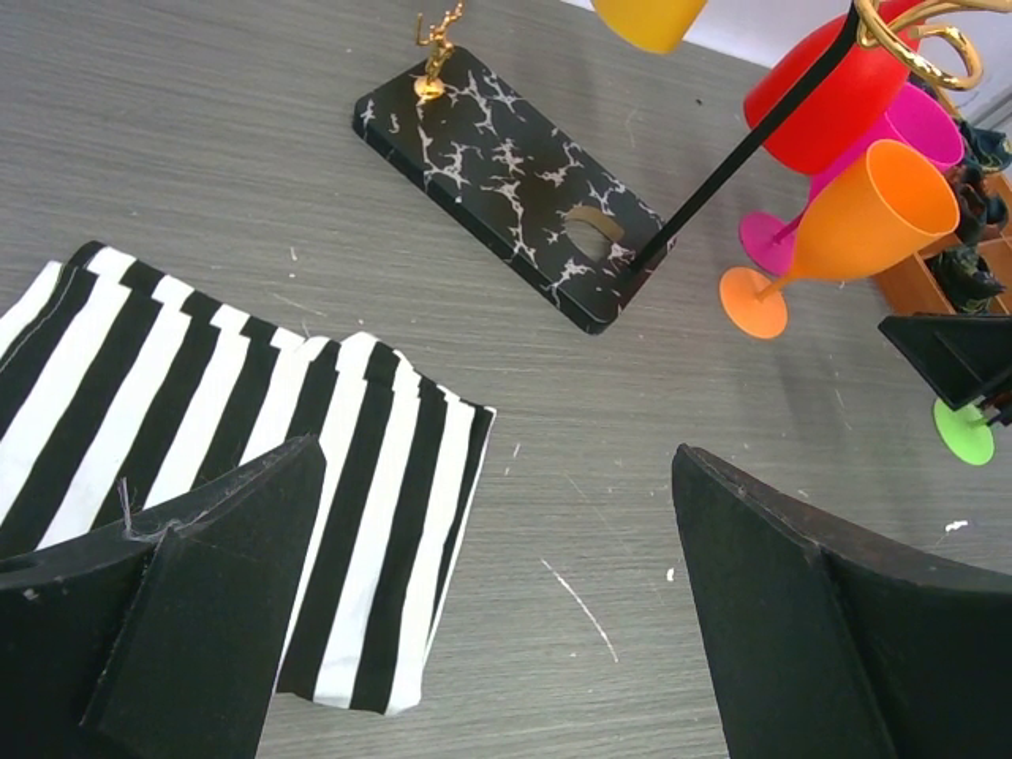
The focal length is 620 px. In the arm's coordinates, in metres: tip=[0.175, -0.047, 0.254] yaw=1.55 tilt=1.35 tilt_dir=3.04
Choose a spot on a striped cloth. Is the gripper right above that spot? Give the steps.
Striped cloth: pixel (143, 386)
Spot straight below the gripper: (365, 584)
Error right in the picture ≈ -0.136 m
Error up in the picture ≈ 0.100 m
Picture right, in the arm's axes = (cos(yaw), sin(yaw)) = (cos(1.55), sin(1.55)) = (0.021, 1.000)
Picture up, in the arm's axes = (-sin(yaw), cos(yaw)) = (-1.000, 0.021)
Move = error right × picture right + error up × picture up = -0.136 × (0.021, 1.000) + 0.100 × (-1.000, 0.021) = (-0.103, -0.134) m
Goal = tip + move = (0.175, -0.047) + (-0.103, -0.134) = (0.072, -0.181) m
Distance to move = √((-0.103)² + (-0.134)²) = 0.169 m
Lined up (within 0.02 m)? 0.169 ≥ 0.02, so no
